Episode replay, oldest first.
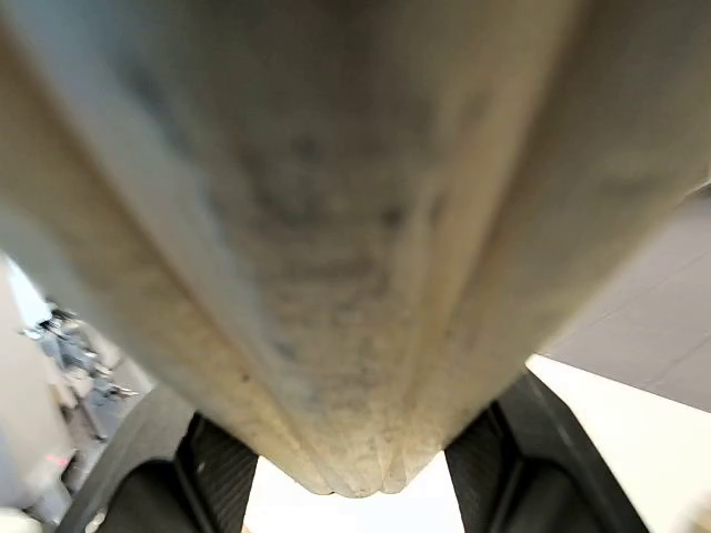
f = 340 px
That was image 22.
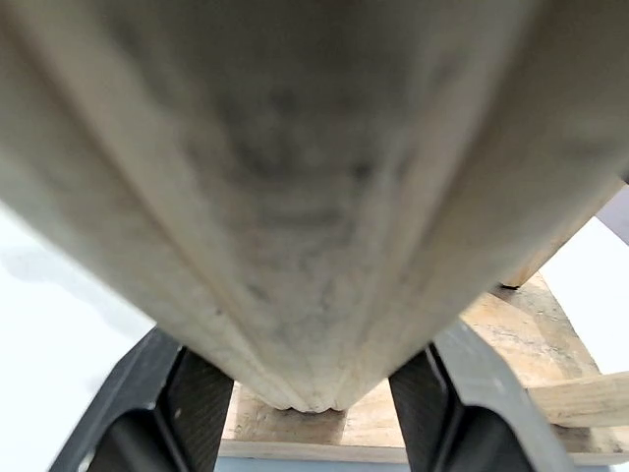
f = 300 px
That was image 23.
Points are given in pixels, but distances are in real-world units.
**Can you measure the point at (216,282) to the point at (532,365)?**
approx 17.5 centimetres

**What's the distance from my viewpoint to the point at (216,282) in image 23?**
The camera is 4.7 centimetres from the point at (216,282) in image 23.

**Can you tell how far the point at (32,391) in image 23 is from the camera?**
Somewhere near 13.3 centimetres.

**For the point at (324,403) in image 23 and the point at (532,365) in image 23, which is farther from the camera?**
Looks like the point at (532,365) in image 23.

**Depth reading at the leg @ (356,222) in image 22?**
Maybe 4.6 centimetres.

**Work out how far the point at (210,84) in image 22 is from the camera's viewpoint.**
4.4 centimetres from the camera.

